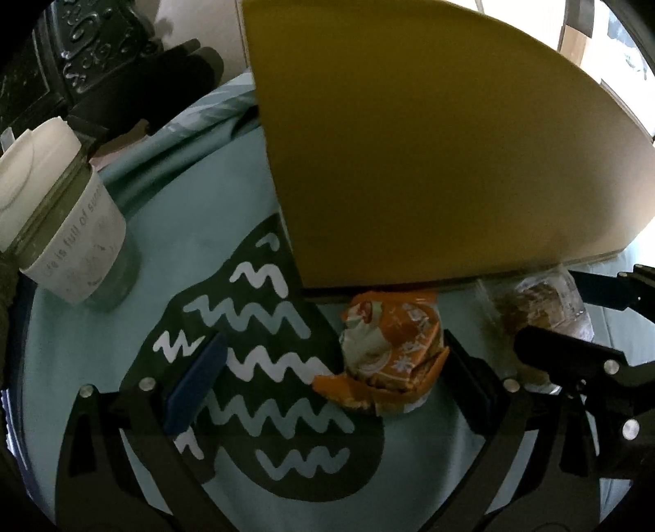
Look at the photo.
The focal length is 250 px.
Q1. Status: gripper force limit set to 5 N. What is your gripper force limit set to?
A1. My gripper force limit is set to 5 N.

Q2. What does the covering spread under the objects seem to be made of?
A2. It seems to be made of fabric.

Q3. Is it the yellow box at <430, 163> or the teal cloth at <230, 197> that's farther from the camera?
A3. The teal cloth.

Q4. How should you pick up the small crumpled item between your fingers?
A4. Close your fingers gently on its sides so you don't crush or tear the wrapper.

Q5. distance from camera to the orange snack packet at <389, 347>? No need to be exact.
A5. Approximately 90mm.

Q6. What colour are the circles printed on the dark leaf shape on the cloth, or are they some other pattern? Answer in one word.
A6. Zigzags

